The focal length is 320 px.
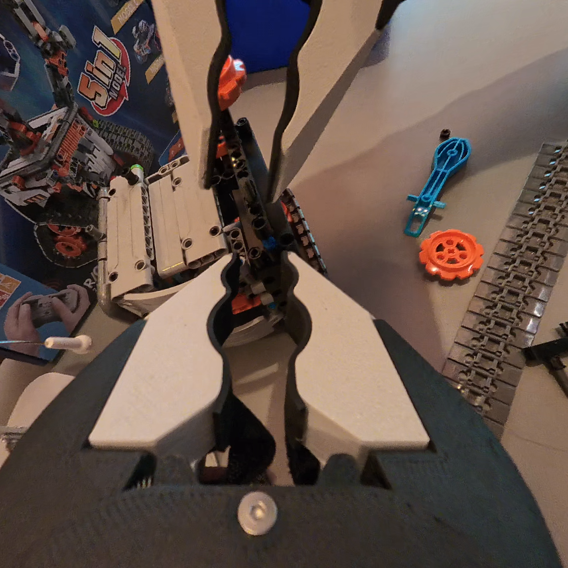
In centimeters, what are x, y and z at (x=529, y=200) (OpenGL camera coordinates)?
(17.8, 6.1, -25.1)

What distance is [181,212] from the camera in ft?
0.575

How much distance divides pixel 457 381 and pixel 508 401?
0.089 feet

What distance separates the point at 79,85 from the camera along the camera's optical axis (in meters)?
0.243

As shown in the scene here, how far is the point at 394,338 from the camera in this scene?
0.090m

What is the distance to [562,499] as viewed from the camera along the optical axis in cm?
17.7

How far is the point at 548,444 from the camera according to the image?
18.8 cm

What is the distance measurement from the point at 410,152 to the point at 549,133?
101 mm

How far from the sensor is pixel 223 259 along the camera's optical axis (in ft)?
0.405

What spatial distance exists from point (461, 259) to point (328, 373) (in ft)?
0.645

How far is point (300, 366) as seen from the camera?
0.079 metres

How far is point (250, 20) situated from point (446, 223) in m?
0.303

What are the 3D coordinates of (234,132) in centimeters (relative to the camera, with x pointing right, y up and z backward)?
(-2.7, 8.0, -17.0)

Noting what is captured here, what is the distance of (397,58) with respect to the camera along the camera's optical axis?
357 mm

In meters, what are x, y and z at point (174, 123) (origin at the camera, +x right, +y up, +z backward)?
(-0.116, 0.168, -0.330)

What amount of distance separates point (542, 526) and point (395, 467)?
2.2 centimetres

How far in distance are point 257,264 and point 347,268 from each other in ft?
0.424

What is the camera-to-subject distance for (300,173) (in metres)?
0.319
